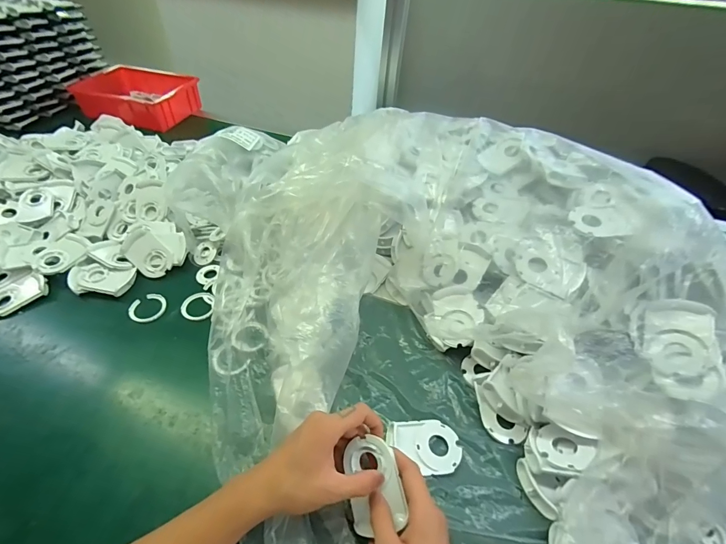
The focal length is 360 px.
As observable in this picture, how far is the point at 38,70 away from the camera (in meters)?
0.939

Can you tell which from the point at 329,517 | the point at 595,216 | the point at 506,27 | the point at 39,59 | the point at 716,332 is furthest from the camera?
the point at 506,27

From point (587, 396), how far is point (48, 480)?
22.84 inches

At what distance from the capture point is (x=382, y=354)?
522 mm

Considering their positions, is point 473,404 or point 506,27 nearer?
point 473,404

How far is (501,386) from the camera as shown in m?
0.476

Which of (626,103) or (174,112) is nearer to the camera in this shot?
(174,112)

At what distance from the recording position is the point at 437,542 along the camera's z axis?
1.020 feet

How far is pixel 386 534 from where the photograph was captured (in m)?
0.325

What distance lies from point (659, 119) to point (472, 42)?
969mm

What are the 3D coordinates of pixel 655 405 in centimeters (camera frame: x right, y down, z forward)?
(29.1, 13.2, 38.7)

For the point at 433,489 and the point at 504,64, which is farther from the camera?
the point at 504,64

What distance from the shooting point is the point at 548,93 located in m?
1.960

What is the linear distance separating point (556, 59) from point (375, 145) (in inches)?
70.69

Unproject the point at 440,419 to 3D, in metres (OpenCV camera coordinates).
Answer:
(0.094, 0.181, 0.462)

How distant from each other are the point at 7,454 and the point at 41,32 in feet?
3.666

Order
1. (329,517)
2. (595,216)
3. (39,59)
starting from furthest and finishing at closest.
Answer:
(39,59), (595,216), (329,517)

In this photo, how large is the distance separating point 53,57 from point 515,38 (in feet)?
6.292

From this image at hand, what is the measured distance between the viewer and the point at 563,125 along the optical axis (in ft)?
6.648

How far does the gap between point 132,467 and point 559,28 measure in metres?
2.248

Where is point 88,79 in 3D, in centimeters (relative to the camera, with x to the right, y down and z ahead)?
(-86.1, -60.2, 105.6)

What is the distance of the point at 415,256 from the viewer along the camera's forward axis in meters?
0.586

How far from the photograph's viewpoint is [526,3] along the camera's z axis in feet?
5.493
